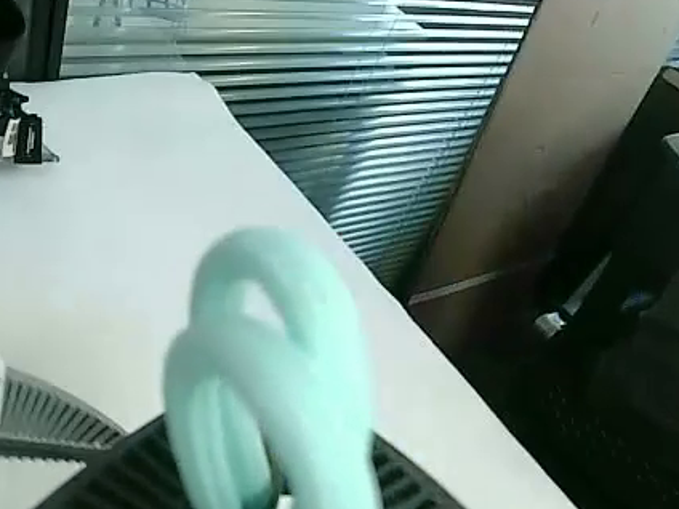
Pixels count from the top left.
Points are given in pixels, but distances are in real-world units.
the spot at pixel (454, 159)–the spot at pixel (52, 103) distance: 79.0 cm
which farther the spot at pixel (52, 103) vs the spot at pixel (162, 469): the spot at pixel (52, 103)
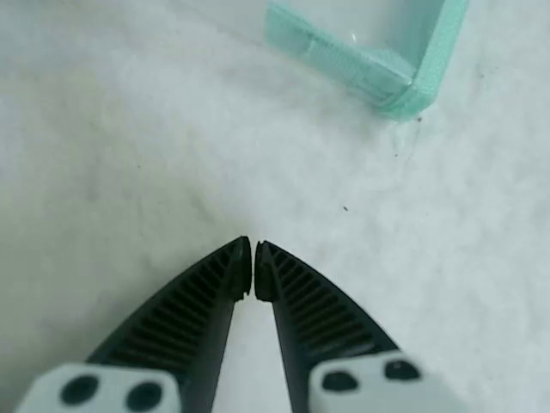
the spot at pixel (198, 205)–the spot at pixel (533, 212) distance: 16.8 cm
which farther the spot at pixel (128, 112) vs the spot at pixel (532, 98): the spot at pixel (532, 98)
